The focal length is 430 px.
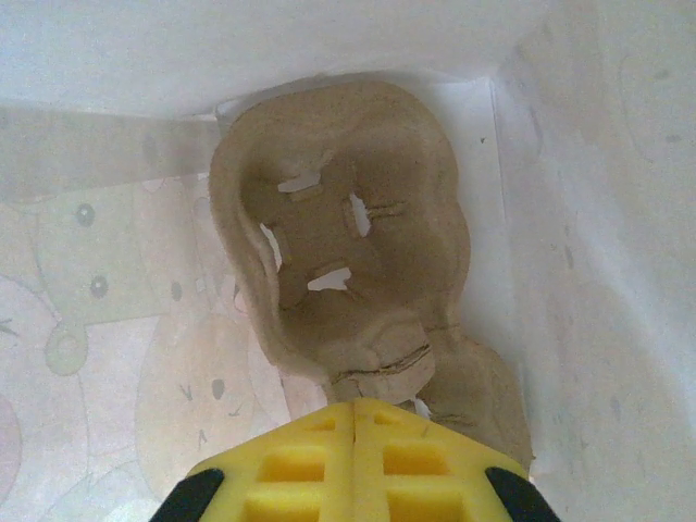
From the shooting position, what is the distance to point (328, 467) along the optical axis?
0.214 ft

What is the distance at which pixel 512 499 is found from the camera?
0.06m

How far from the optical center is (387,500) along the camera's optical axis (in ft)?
0.18

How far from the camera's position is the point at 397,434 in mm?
74

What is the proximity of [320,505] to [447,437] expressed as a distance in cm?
2.6

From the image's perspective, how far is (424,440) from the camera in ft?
0.24

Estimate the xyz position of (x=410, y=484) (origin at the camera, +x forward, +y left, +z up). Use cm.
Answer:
(5.9, -0.9, -3.1)

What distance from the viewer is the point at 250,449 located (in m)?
0.07

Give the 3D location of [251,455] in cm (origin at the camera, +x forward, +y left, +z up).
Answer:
(6.8, 1.6, -3.1)

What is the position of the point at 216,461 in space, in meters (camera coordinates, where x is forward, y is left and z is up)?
(0.067, 0.021, -0.032)

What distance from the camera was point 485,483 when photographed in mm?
59

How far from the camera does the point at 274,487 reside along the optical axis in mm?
59

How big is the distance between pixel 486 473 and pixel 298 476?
0.104ft

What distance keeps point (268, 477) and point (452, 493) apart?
1.16 inches

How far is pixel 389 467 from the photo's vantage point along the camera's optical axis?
0.235ft
